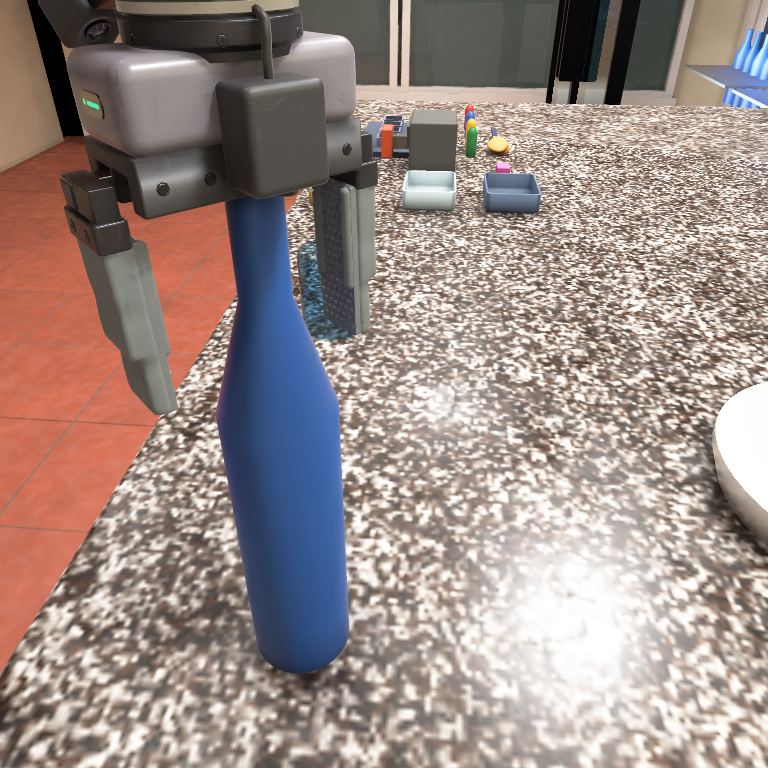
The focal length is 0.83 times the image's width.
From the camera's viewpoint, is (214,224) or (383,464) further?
(214,224)

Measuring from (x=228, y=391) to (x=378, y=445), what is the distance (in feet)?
0.960

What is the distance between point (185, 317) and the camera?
266.2cm

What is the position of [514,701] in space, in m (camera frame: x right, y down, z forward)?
(0.077, 0.187, 0.379)

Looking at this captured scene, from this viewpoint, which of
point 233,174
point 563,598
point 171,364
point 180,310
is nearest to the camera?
point 233,174

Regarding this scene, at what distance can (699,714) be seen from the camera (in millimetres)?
373

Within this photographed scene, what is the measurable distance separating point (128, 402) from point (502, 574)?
6.404 ft

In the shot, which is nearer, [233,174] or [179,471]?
[233,174]

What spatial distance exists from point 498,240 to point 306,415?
753 mm

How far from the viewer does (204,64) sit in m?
0.210

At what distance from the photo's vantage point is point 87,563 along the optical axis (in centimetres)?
46.3

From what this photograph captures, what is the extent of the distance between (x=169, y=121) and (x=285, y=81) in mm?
40

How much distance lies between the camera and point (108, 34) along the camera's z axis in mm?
282

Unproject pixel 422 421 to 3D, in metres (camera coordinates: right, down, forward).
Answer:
(0.036, 0.035, 0.603)

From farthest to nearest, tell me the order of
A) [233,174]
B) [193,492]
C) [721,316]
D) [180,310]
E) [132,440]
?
1. [180,310]
2. [132,440]
3. [721,316]
4. [193,492]
5. [233,174]

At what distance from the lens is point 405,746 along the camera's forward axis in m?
0.358

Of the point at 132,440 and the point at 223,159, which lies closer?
the point at 223,159

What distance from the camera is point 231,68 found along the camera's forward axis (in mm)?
216

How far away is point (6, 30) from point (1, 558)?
426.0cm

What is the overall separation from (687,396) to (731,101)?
3325 mm

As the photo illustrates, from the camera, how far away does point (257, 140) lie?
210mm

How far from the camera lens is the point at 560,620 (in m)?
0.425

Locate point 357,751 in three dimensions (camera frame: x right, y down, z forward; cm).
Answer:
(-1.5, 20.3, 35.5)
